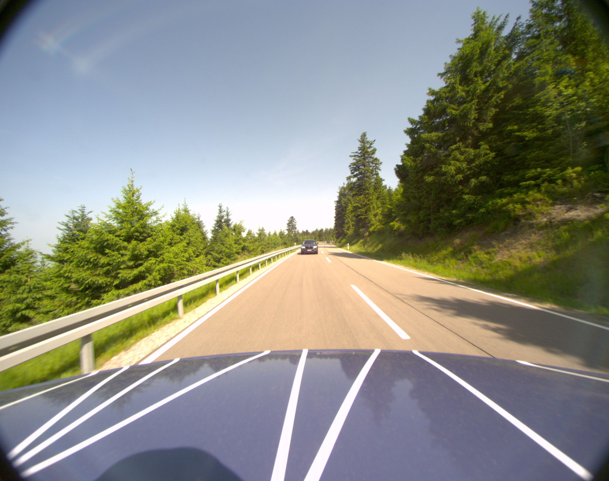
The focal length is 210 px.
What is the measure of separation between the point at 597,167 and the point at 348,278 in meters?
12.8

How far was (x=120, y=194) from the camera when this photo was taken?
1094 cm

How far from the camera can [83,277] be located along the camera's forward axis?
29.6 ft

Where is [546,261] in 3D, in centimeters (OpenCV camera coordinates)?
(855, 65, 759)

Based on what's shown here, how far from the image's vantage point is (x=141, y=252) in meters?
9.87

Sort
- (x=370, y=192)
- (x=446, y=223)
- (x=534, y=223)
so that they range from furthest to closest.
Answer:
(x=370, y=192) > (x=446, y=223) > (x=534, y=223)

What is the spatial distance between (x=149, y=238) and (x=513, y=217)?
17.8 meters

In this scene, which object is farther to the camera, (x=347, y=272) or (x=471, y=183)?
(x=471, y=183)

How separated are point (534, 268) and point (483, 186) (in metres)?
6.97

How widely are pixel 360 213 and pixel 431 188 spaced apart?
26.0m

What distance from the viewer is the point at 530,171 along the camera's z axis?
10.8 m

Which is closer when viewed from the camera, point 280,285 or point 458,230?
point 280,285

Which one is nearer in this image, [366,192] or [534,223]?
[534,223]

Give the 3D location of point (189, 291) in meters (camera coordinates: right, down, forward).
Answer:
(-2.78, 1.16, 5.13)

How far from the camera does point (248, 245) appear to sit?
2662 centimetres

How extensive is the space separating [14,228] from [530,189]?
33.1 m

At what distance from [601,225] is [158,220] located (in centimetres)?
1809

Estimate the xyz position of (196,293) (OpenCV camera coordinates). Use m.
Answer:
(-2.71, 1.25, 5.28)

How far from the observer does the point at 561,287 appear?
21.0ft

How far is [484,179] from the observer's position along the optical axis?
1197 cm

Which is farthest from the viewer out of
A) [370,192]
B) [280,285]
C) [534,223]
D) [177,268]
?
[370,192]

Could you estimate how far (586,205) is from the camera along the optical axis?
8192 mm

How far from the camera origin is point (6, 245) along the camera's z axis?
1449 centimetres
